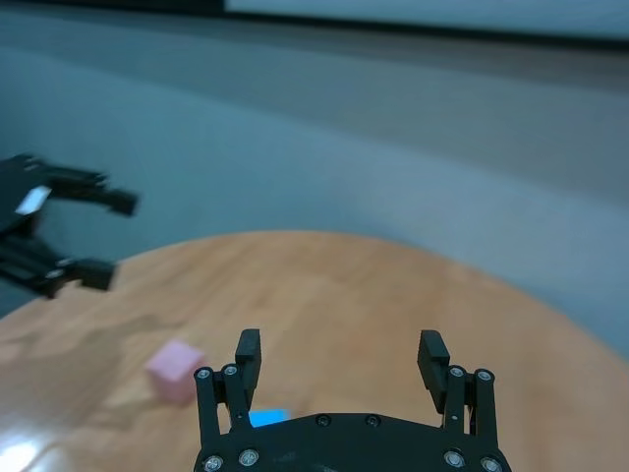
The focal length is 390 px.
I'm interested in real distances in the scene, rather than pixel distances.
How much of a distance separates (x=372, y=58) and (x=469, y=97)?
0.12 m

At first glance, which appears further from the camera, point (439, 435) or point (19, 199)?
point (19, 199)

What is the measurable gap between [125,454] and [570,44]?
1.451 feet

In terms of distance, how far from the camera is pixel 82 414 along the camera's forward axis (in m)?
0.28

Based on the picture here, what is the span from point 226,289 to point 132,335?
10.0cm

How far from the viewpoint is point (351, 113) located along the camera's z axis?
1.598 feet

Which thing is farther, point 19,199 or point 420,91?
point 420,91

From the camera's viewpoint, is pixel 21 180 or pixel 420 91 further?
pixel 420 91

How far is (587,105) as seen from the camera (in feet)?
1.09

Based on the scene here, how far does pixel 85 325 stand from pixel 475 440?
35.2 centimetres

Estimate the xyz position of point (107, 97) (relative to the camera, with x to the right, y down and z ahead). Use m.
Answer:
(-0.465, -0.315, 0.864)

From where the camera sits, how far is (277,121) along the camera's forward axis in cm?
57.0

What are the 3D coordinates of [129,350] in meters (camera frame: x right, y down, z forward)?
(-0.158, 0.096, 0.329)

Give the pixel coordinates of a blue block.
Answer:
(267,418)

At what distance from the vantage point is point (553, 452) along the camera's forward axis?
0.870ft

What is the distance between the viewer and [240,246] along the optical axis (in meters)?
0.48

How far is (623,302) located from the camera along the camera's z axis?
37.2 cm

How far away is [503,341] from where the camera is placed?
35.6 centimetres
